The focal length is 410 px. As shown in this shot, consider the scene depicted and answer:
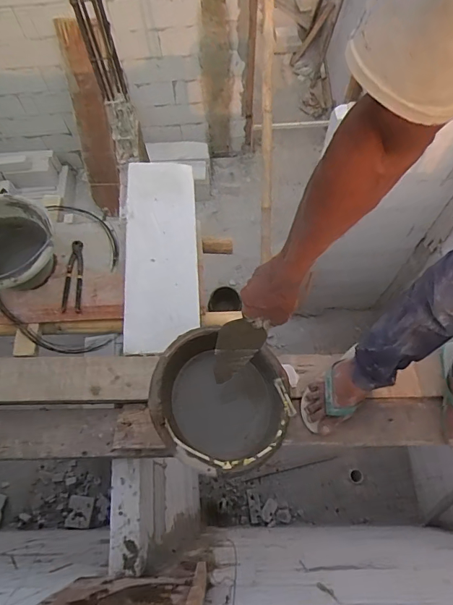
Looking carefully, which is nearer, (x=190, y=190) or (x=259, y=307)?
(x=259, y=307)

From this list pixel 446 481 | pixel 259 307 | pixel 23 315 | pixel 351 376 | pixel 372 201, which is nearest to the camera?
pixel 372 201

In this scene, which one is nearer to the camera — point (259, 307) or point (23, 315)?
point (259, 307)

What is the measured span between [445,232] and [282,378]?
164.3 cm

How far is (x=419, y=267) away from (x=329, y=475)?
1418 millimetres

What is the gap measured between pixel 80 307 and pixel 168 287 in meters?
0.26

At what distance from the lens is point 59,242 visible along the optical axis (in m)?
1.20

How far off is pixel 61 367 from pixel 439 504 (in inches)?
87.52

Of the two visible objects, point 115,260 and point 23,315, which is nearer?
point 23,315

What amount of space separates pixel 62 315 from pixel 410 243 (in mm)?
1977

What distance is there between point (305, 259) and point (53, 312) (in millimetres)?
857

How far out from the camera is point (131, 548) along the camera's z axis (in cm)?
98.9

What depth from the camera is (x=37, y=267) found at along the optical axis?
40.61 inches

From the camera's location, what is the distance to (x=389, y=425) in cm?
100.9

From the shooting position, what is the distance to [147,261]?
114.8cm

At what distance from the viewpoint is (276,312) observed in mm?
622

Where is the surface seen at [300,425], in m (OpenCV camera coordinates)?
(0.179, 0.294, 0.988)

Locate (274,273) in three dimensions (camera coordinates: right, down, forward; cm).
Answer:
(6.8, -4.1, 57.8)

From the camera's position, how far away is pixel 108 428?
40.95 inches

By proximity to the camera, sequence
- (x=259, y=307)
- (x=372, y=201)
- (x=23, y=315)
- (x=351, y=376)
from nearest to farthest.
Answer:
(x=372, y=201) < (x=259, y=307) < (x=351, y=376) < (x=23, y=315)

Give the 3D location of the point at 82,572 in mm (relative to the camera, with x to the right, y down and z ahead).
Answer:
(-407, 764, 1154)

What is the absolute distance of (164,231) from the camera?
1192 millimetres

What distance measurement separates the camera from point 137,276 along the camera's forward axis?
1126 mm
